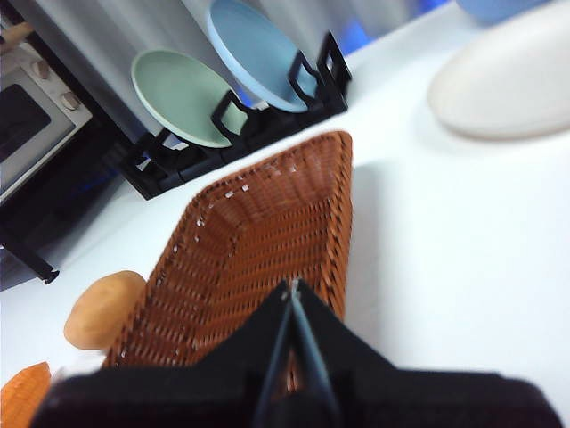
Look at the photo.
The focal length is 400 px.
Input: How far is the point at (208, 315) from me, looking through this camera? In inches, please. Answer in a sentence.
Output: The z-distance from the camera to the point at (208, 315) is 14.4in.
Input: Taking depth into account, what's the distance between the white plate at (508, 75) and the basket at (259, 224)? In inches, please. Answer in a sentence.
Output: Taking depth into account, the white plate at (508, 75) and the basket at (259, 224) are 11.8in apart.
Input: The point at (225, 46) or the white plate at (508, 75): which one is farther away from the camera? Answer in a sentence.
Output: Of the point at (225, 46) and the white plate at (508, 75), the more remote from the camera is the point at (225, 46).
Input: Is the point at (512, 174) or is the basket at (259, 224) the farther one from the camera? Answer in a sentence.
Output: Between the point at (512, 174) and the basket at (259, 224), the object deeper in the scene is the basket at (259, 224).
Input: Is the point at (167, 286) at less than 23in from the camera?
Output: yes
Input: Which is farther away in this picture, the point at (84, 348) or the point at (460, 191)? Answer in a sentence.
Output: Given the point at (84, 348) and the point at (460, 191), the farther one from the lens is the point at (84, 348).
Input: Find the real distance, not the image one, between the point at (460, 191) and the point at (208, 315). In inches, please. Answer in a sentence.
Output: The 3D distance between the point at (460, 191) and the point at (208, 315) comes to 9.6in.
